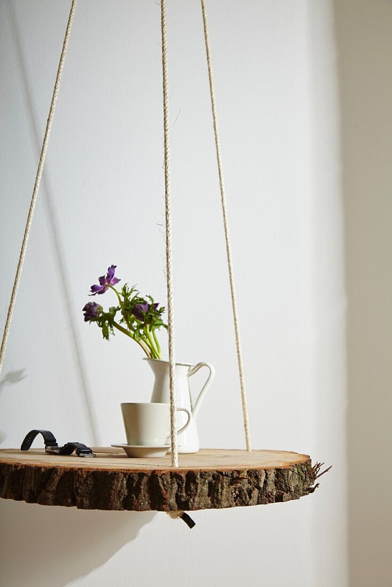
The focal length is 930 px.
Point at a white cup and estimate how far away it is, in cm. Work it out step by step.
Pixel: (148, 423)
Edges: (124, 424), (189, 421)
Size in the image = sqrt((189 - 124)**2 + (424 - 421)**2) = 65 px
Physical size ~ 10.5 cm
Distance = focal length * physical size / size in the image = 930 * 10.5 / 65 = 150.2 cm
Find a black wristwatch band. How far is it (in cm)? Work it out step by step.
Pixel: (54, 446)
Edges: (24, 438), (94, 453)
Size in the image = sqrt((94 - 24)**2 + (453 - 438)**2) = 72 px
Physical size ~ 11.8 cm
Distance = focal length * physical size / size in the image = 930 * 11.8 / 72 = 152.4 cm
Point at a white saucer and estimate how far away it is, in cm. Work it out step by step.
Pixel: (143, 451)
Edges: (110, 445), (166, 452)
Size in the image = sqrt((166 - 110)**2 + (452 - 445)**2) = 56 px
Physical size ~ 8.9 cm
Distance = focal length * physical size / size in the image = 930 * 8.9 / 56 = 147.8 cm
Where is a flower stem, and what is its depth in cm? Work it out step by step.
Pixel: (134, 339)
Edges: (113, 322), (151, 353)
Size in the image = sqrt((151 - 113)**2 + (353 - 322)**2) = 49 px
Physical size ~ 8.7 cm
Distance = focal length * physical size / size in the image = 930 * 8.7 / 49 = 165.1 cm
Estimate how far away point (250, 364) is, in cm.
195.9
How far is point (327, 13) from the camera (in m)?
2.107
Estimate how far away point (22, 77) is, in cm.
193.5
